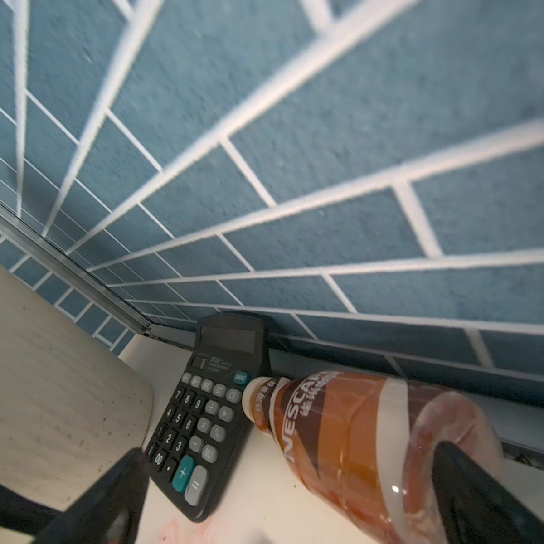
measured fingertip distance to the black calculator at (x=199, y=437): 0.184 m
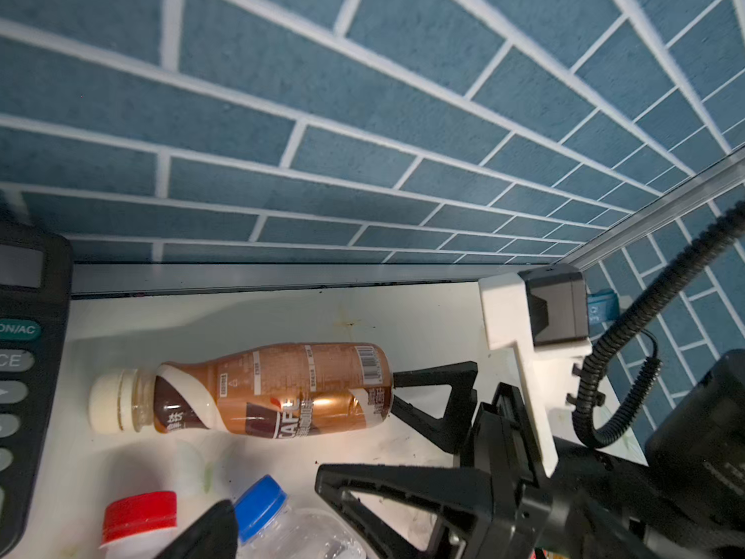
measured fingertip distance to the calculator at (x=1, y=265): 0.224 m
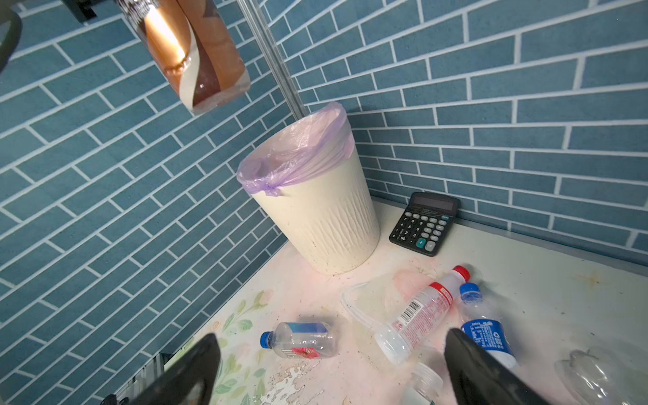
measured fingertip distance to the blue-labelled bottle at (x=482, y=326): 0.336 m
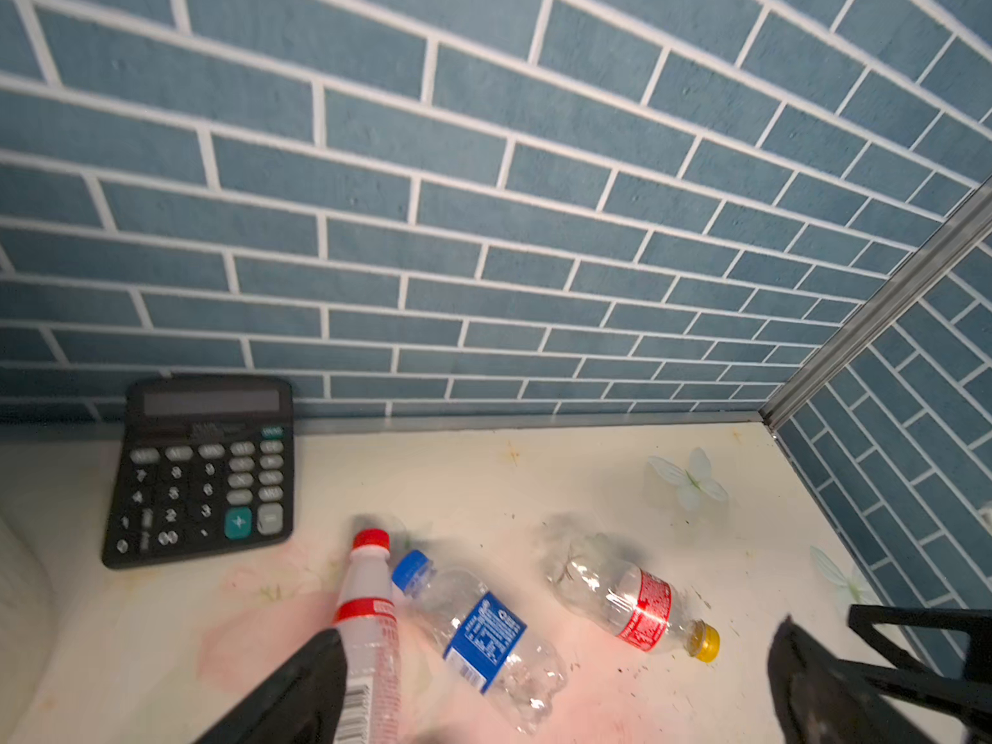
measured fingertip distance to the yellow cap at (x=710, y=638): 0.380 m
